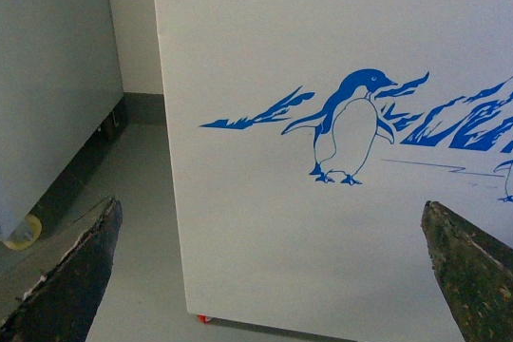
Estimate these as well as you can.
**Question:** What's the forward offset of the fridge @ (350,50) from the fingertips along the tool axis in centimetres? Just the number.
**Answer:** 22.4

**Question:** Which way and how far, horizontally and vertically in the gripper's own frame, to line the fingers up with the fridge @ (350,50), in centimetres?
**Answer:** 8.4 right, 2.7 down

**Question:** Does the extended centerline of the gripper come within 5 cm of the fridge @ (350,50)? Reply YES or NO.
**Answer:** NO

